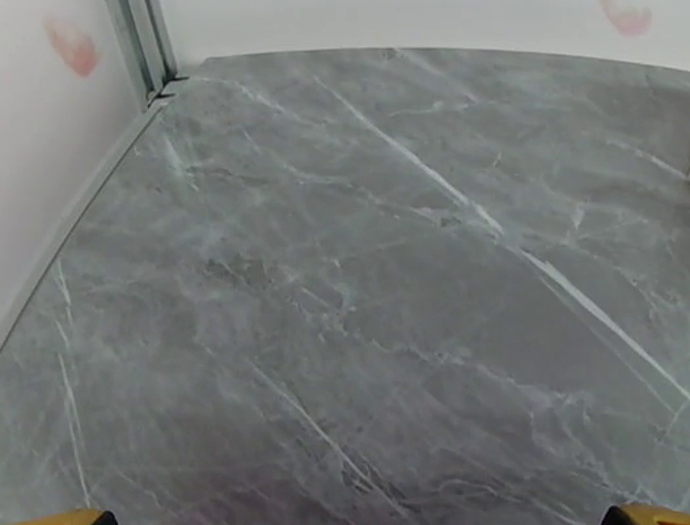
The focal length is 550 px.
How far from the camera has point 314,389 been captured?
20.4cm

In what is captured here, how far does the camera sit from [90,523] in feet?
0.26

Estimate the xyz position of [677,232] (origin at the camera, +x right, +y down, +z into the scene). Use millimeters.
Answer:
(165, -16, 234)

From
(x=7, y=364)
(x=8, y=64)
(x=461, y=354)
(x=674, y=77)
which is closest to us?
(x=461, y=354)

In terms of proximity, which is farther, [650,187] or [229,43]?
[229,43]

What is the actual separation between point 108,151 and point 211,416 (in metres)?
0.32

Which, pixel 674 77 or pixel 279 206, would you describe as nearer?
pixel 279 206

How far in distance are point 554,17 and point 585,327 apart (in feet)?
0.95

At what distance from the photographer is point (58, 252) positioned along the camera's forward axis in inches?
11.78

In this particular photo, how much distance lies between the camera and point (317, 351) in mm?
216

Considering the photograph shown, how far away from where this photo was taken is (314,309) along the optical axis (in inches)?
9.12

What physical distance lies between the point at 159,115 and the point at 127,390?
235 millimetres

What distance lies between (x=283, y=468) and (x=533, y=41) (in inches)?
14.64

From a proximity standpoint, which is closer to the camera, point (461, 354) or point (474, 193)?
point (461, 354)

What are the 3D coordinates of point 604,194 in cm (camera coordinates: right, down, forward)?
(13.4, -3.6, 25.9)

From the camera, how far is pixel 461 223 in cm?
25.6

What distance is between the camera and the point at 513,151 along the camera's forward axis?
291 mm

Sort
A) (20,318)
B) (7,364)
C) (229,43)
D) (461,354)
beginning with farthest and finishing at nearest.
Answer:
(229,43) > (20,318) > (7,364) > (461,354)

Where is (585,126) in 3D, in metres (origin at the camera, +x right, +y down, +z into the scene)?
(0.146, -0.084, 0.302)

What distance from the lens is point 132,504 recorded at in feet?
0.58

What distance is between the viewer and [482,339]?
0.21 metres

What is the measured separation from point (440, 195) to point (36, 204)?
0.29 meters

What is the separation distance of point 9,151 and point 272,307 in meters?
0.24
